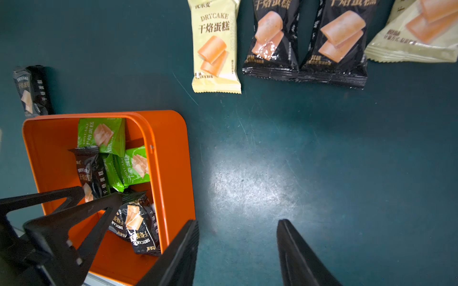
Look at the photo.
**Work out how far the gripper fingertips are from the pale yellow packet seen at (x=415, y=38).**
0.180 m from the fingertips.

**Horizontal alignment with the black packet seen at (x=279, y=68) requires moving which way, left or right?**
Easy: right.

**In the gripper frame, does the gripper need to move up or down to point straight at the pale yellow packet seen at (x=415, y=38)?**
The gripper should go up.

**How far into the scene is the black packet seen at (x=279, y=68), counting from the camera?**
Roughly 0.143 m from the viewpoint.

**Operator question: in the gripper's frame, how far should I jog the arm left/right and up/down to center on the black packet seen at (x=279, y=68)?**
It's 0.042 m right and 0.078 m up.

